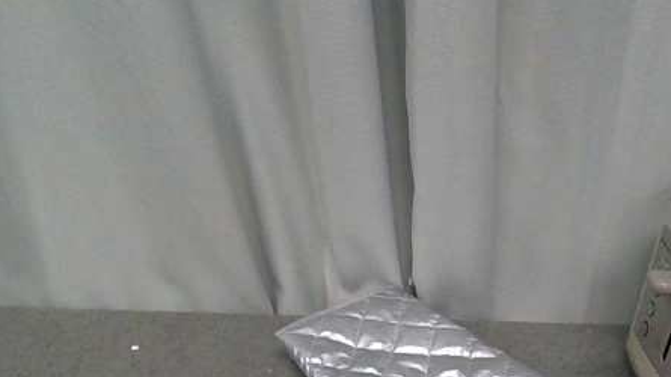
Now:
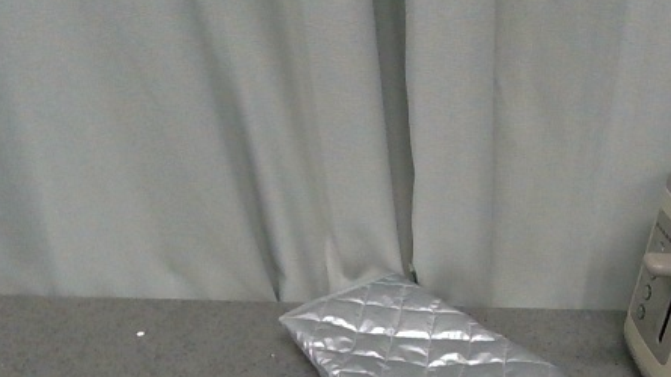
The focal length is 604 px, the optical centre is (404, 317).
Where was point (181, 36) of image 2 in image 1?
[177, 47]
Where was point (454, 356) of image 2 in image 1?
[454, 373]
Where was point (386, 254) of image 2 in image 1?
[385, 266]
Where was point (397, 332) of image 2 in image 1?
[396, 348]
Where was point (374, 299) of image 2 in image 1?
[373, 313]
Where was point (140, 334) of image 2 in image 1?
[135, 347]
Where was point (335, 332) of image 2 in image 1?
[333, 348]
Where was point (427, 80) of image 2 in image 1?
[427, 92]
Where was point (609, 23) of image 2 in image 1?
[613, 35]
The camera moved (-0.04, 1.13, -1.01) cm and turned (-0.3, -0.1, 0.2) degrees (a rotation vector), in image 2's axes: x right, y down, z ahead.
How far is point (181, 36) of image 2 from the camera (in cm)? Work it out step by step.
In image 1: (177, 47)
Lens distortion: small
Corrected for the turn = (177, 47) rotated by (0.3, 0.1, -0.2) degrees = (177, 44)
Shift in y = 44 − 36 = 8 px, too small to triangulate
Depth ≈ 52.5 cm
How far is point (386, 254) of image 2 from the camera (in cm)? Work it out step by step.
In image 1: (385, 266)
Lens distortion: small
Corrected for the turn = (385, 266) rotated by (0.3, 0.1, -0.2) degrees = (386, 263)
Shift in y = 263 − 254 = 9 px, too small to triangulate
Depth ≈ 64.5 cm
